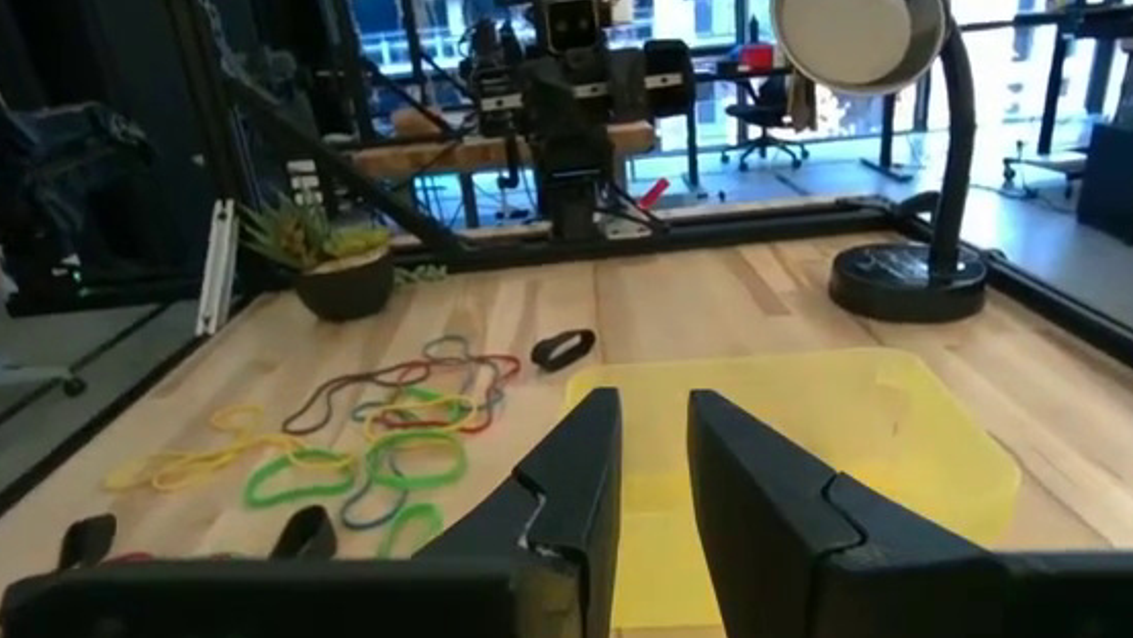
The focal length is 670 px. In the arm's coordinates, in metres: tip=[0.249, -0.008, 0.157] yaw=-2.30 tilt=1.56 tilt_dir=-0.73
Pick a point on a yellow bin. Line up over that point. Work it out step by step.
Yellow bin: at (855, 403)
Where the gripper would land: below the image
Gap right in the image ≈ 0.111 m
Gap up in the image ≈ 0.228 m
Image right, in the arm's axes = (cos(yaw), sin(yaw)) = (cos(-2.30), sin(-2.30)) = (-0.666, -0.746)
Image up, in the arm's axes = (-sin(yaw), cos(yaw)) = (0.746, -0.666)
Move = gap right * image right + gap up * image up = 0.111 * (-0.666, -0.746) + 0.228 * (0.746, -0.666) = (0.096, -0.235) m
Goal = tip + move = (0.249, -0.008) + (0.096, -0.235) = (0.345, -0.243) m
Length of the move = sqrt(0.096^2 + (-0.235)^2) = 0.254 m
Lined up before moving (within 0.02 m)? 0.254 >= 0.02, so no
